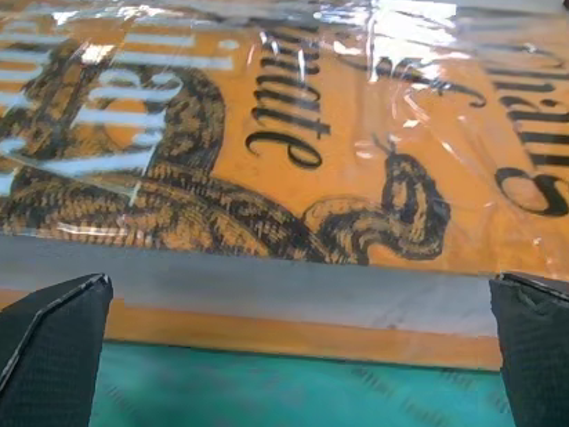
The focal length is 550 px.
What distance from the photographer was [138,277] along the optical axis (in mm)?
124

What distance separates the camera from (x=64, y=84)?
16.4cm

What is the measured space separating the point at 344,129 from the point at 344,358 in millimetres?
66

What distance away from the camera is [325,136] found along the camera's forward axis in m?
0.16

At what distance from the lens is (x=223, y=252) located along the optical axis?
0.394 ft

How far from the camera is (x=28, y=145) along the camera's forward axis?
140mm

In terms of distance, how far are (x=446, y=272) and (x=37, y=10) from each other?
7.24 inches

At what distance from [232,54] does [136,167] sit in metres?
0.07

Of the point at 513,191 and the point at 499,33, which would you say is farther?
the point at 499,33

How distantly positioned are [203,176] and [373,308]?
0.174 ft

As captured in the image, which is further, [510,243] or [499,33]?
[499,33]

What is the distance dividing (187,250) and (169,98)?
62 mm

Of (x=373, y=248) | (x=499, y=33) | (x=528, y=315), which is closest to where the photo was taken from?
(x=528, y=315)

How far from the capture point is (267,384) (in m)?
0.13

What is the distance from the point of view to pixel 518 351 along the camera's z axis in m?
0.10

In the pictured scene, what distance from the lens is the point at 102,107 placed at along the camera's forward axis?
0.16 metres

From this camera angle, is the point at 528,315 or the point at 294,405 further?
the point at 294,405

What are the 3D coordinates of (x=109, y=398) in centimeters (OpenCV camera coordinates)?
(-4.0, 4.3, 12.1)

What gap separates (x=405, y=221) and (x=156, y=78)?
0.09 m

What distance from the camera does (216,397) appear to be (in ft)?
0.41

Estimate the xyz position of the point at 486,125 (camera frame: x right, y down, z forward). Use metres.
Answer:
(0.061, -0.027, 0.170)

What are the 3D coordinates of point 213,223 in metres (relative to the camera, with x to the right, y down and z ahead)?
(-0.017, 0.002, 0.126)

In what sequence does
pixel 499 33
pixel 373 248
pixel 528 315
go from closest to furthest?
1. pixel 528 315
2. pixel 373 248
3. pixel 499 33
